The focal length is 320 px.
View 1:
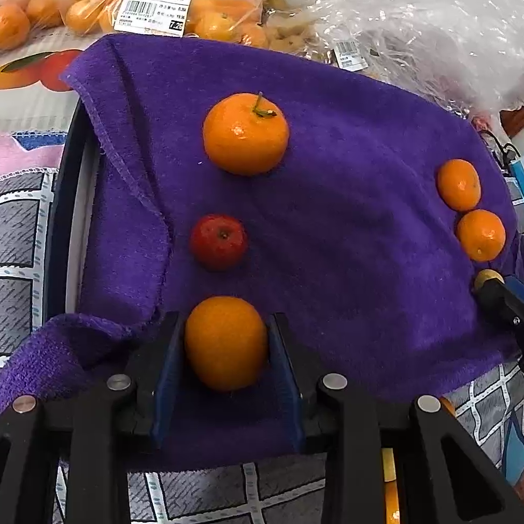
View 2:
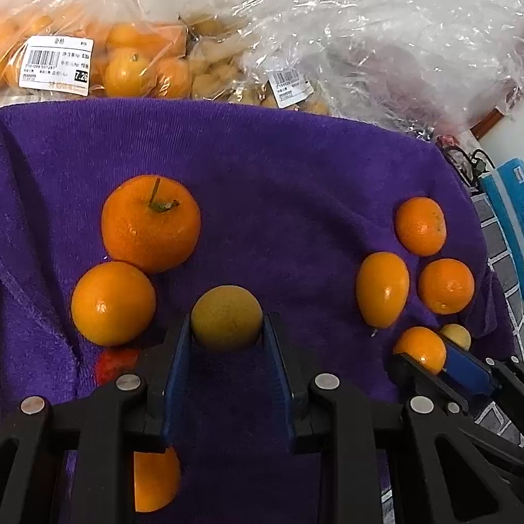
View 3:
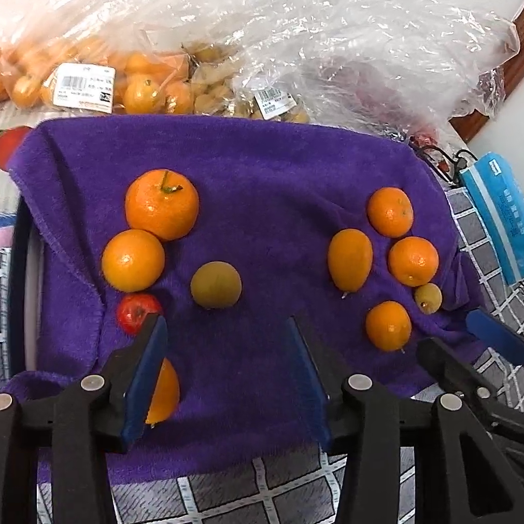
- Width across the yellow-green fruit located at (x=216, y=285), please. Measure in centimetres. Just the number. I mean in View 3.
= 2.9
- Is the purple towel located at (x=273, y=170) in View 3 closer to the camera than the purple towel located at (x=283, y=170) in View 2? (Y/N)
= N.
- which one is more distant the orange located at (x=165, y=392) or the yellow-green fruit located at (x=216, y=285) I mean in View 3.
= yellow-green fruit
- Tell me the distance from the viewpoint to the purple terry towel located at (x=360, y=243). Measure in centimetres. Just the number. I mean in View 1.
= 17.0
